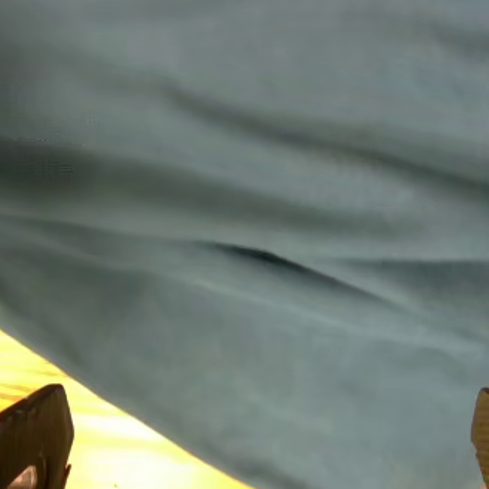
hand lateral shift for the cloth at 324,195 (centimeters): right: 1.9
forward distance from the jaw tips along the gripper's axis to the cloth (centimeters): 14.3
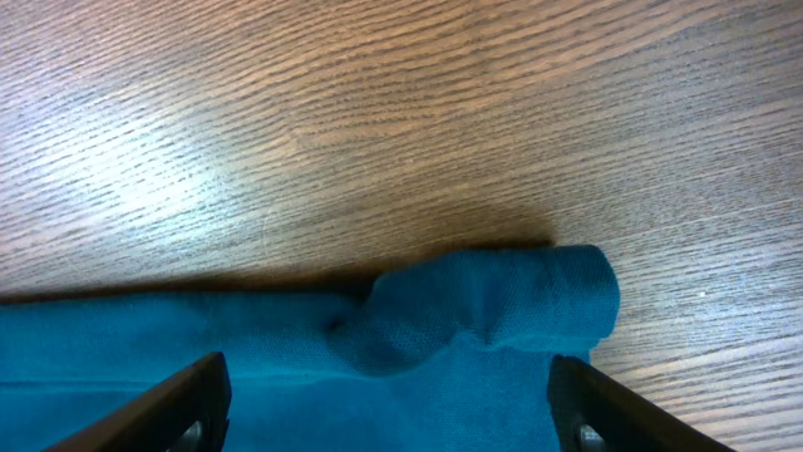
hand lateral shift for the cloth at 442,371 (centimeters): right: 1.7
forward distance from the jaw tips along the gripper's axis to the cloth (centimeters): 5.1
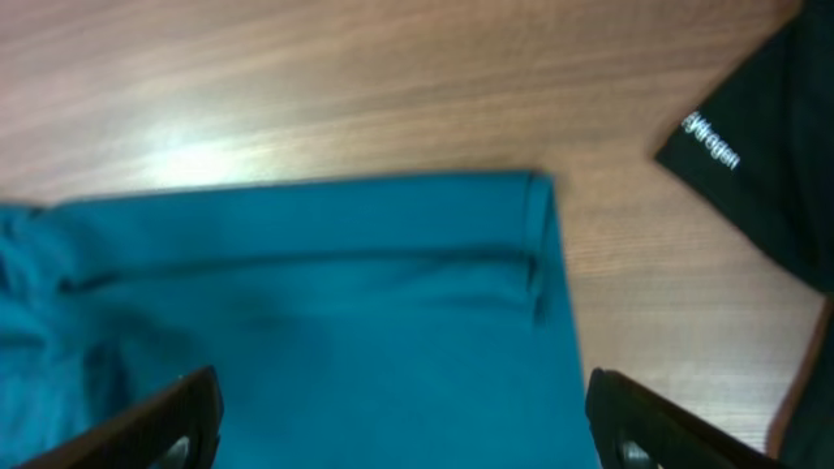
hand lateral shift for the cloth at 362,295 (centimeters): left: 4.3
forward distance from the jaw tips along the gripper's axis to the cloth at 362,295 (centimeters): 22.7
